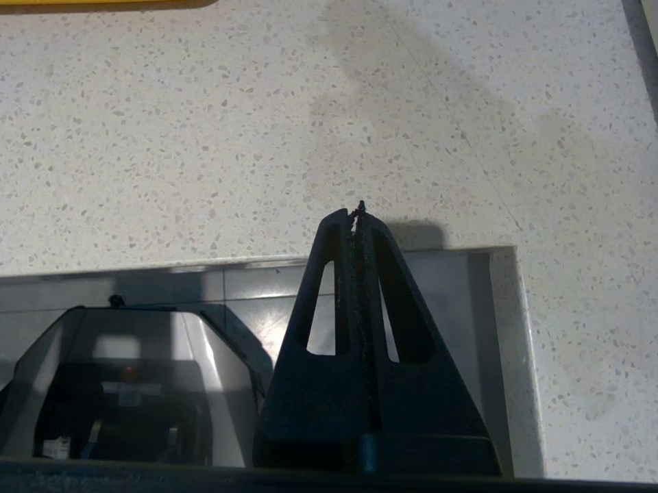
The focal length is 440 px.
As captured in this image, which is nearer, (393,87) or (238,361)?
(393,87)

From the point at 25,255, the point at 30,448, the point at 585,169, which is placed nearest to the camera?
the point at 25,255

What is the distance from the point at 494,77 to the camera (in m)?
0.271

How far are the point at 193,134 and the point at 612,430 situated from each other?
29.0cm

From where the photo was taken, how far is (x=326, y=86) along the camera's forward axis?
260 mm

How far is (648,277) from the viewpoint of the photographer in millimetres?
262

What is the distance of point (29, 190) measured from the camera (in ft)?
0.810

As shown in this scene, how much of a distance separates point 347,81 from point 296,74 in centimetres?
3.0

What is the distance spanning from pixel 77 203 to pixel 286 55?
15.0 centimetres

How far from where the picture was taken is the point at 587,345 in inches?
10.00

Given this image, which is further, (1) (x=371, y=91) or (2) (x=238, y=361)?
(2) (x=238, y=361)

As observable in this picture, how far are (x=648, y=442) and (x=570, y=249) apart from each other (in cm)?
11.3

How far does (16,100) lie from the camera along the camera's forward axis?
0.254 m

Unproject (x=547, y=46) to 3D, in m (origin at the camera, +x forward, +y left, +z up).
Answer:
(0.278, -0.136, 0.124)

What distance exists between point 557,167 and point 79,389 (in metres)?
0.877

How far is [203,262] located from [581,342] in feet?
0.718

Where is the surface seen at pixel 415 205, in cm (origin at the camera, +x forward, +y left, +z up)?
(25.7, -5.0, 2.4)

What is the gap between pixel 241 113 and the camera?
0.257 meters

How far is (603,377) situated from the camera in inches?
9.92

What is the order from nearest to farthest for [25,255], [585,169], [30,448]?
[25,255]
[585,169]
[30,448]

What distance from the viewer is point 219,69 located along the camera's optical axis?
26.0 cm

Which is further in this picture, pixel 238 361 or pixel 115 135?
pixel 238 361

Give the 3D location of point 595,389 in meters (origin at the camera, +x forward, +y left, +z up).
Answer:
(0.251, -0.149, -0.080)
